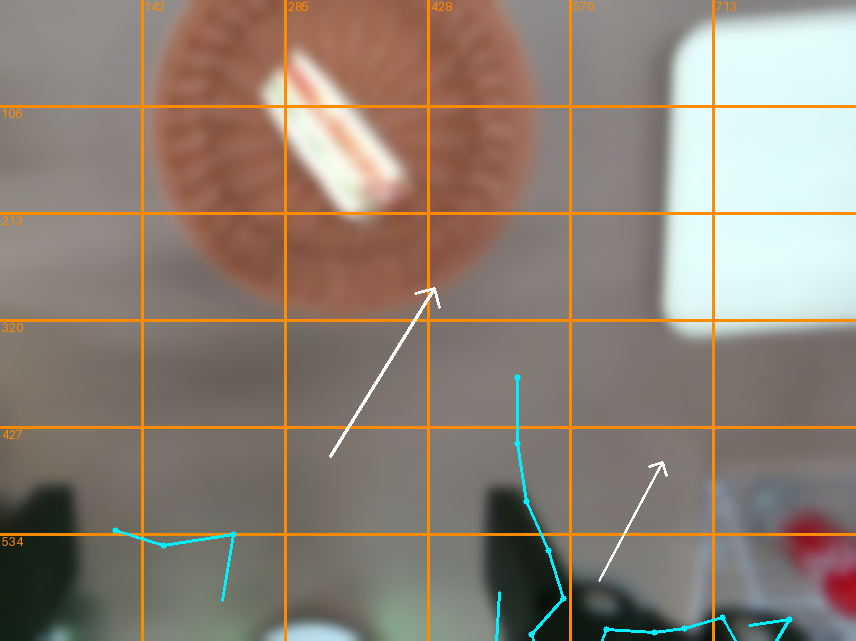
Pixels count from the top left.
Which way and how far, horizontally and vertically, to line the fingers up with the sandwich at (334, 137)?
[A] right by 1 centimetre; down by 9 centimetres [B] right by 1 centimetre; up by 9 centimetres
B

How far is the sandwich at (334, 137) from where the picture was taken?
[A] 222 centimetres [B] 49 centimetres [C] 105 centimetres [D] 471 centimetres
B

